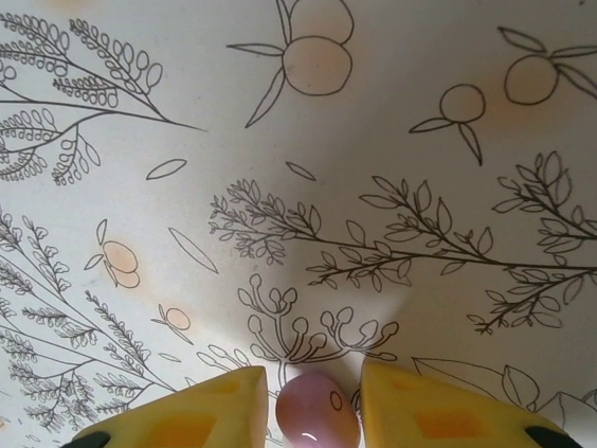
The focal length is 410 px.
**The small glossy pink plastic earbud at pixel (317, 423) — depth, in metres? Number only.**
0.09

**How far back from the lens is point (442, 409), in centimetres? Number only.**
7

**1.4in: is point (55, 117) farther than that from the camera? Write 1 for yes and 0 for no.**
1

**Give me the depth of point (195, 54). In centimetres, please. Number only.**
7

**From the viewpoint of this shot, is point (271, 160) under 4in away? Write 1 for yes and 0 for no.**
1

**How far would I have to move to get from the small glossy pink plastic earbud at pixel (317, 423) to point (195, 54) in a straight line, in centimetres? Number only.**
8

